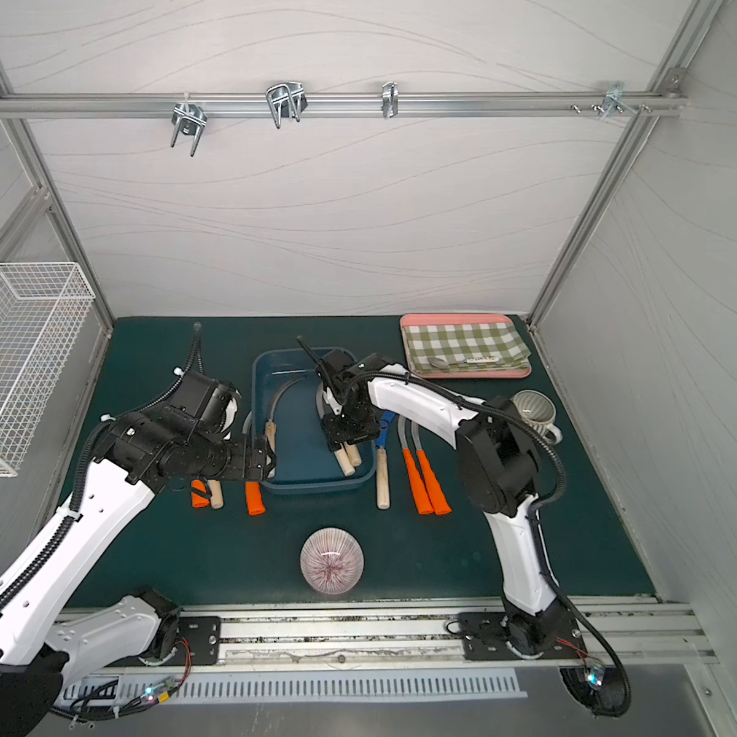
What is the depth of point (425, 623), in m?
0.784
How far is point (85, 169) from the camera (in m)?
0.931
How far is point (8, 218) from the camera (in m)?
0.854
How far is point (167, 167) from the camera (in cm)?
92.8
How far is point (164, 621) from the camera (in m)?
0.650
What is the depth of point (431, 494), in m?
0.909
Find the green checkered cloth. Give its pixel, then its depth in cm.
(447, 348), 116.8 cm
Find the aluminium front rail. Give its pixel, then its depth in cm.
(630, 631), 77.8 cm
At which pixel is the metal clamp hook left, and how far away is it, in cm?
(188, 118), 81.2 cm
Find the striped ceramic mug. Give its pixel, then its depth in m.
(537, 409), 1.025 m
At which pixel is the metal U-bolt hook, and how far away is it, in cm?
(287, 99), 78.1 cm
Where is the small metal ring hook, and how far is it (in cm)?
(390, 102), 79.6 cm
